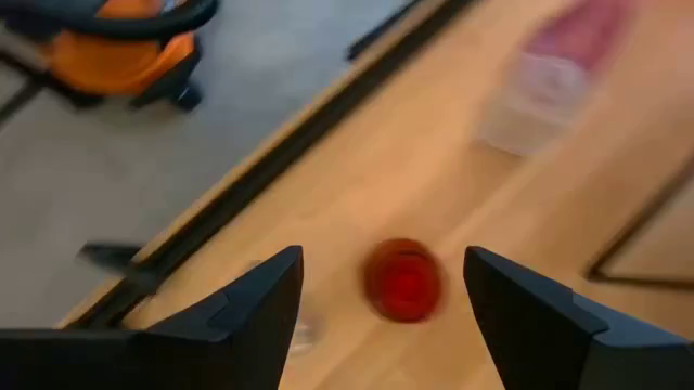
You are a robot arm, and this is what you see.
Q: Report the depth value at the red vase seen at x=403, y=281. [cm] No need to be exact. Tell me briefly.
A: Approximately 28 centimeters.
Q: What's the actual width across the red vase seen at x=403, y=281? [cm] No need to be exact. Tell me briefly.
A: Close to 7 centimeters.
